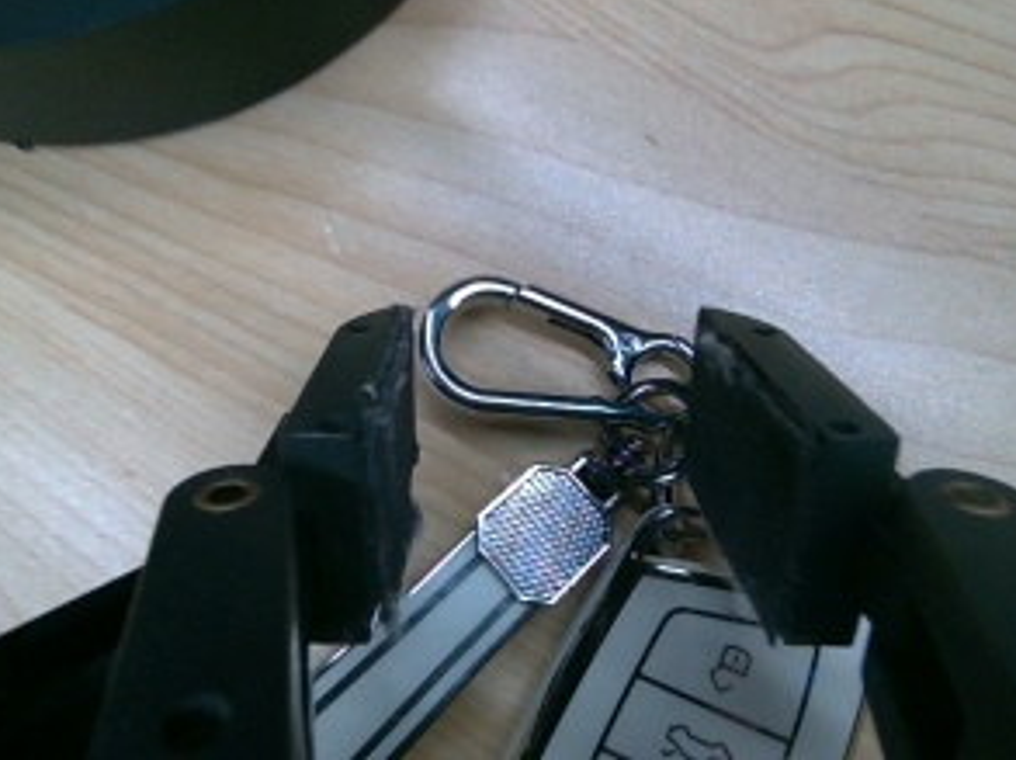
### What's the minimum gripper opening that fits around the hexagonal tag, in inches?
0.7 in.

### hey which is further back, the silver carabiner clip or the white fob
The silver carabiner clip.

